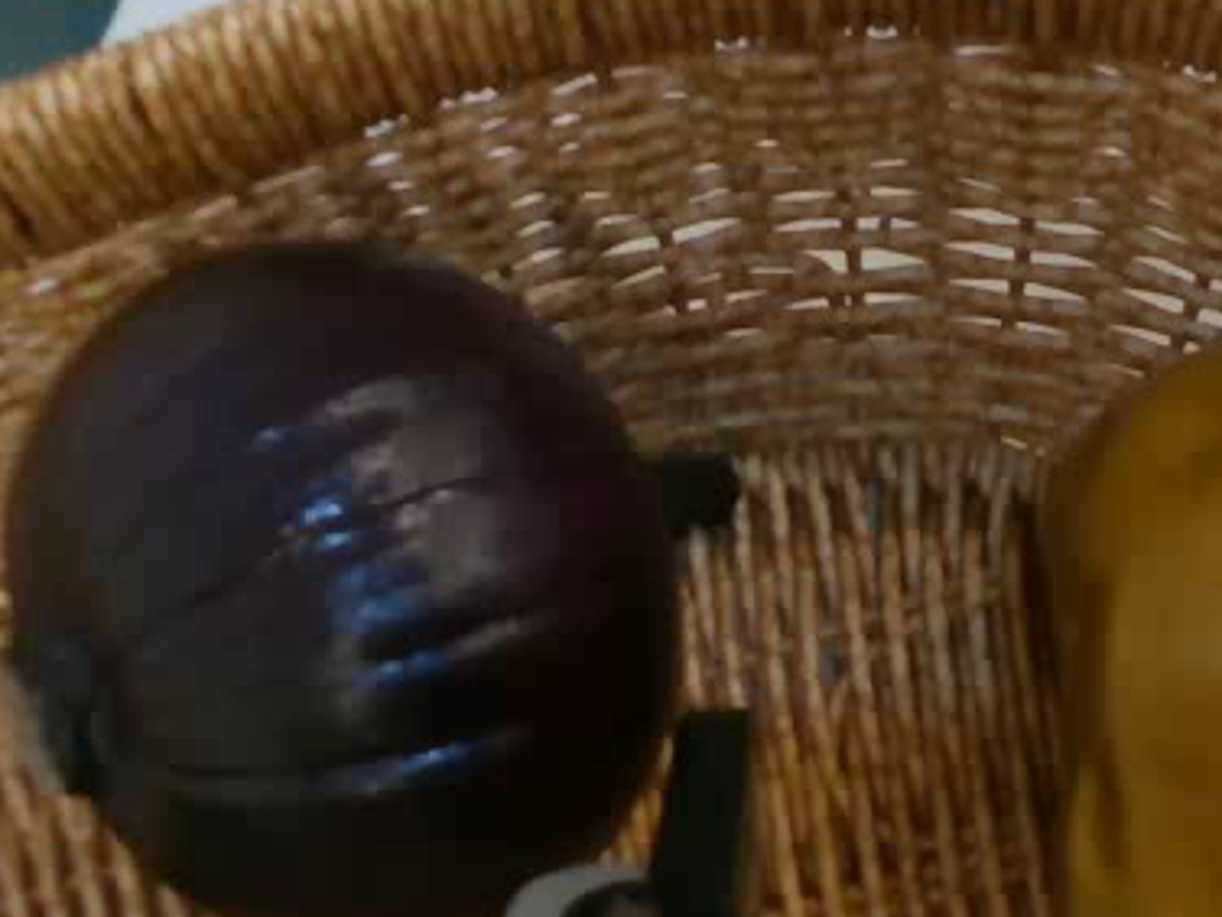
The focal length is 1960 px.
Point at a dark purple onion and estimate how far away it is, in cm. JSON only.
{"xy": [339, 590], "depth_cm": 18.8}
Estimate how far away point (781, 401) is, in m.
0.256
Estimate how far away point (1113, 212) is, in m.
0.232
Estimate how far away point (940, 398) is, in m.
0.253
